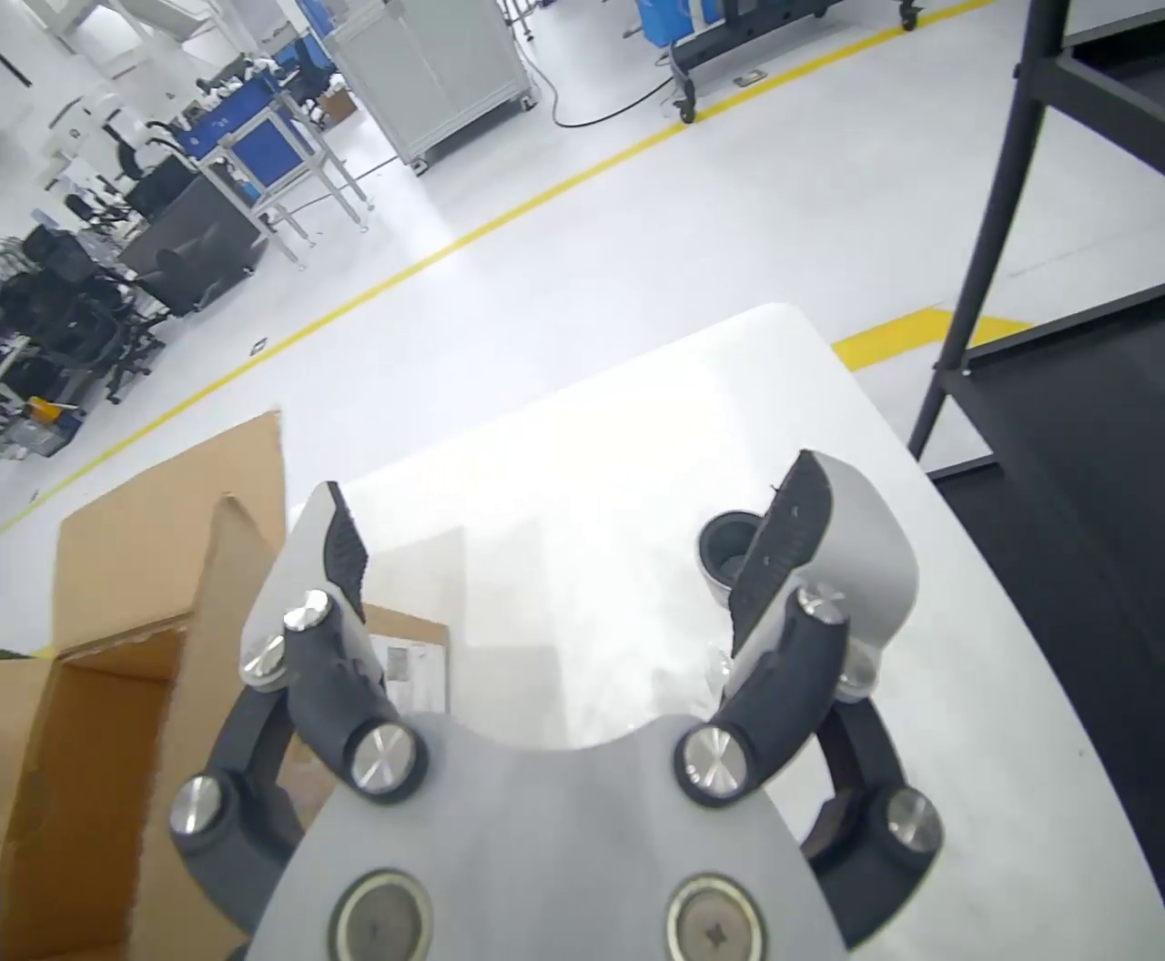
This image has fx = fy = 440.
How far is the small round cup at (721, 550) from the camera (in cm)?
26.4
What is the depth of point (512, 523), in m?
0.414
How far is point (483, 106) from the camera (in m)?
2.758
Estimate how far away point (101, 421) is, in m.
3.489
